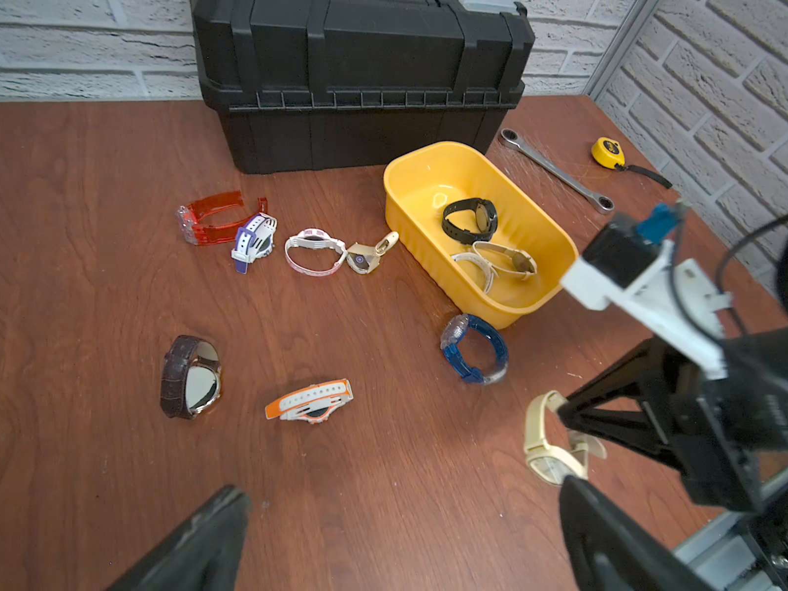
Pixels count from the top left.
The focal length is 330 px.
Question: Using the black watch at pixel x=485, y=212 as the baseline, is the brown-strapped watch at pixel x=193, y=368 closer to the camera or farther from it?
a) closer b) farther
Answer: a

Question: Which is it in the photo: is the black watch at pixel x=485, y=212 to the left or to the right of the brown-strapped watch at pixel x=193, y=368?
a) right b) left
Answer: a

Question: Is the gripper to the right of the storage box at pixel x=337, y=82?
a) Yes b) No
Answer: a

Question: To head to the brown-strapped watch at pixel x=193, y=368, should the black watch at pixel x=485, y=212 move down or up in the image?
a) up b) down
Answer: b

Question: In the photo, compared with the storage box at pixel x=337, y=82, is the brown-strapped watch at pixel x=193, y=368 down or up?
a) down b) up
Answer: a

